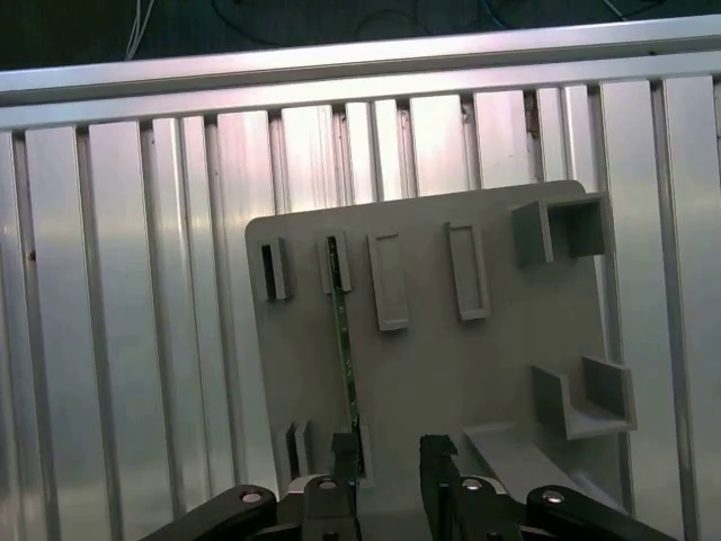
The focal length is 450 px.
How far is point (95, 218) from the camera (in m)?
0.276
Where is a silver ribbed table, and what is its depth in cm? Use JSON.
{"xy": [114, 317], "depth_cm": 27.4}
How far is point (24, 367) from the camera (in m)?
0.273
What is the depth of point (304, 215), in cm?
26.8
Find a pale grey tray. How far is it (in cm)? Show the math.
Pixel: (451, 373)
Edge pixels: (265, 387), (602, 345)
Apparent span = √((602 - 265)² + (387 - 345)²) = 340 px
Real span ≈ 20.5 cm
Depth = focal length × real span / apparent span = 450 × 20.5 / 340 = 27.1 cm
